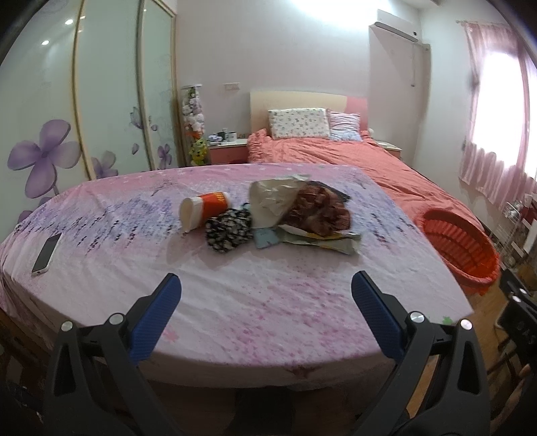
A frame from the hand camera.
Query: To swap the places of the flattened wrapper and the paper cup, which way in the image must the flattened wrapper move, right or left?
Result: left
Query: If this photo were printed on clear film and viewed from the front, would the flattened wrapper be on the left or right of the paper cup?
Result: right
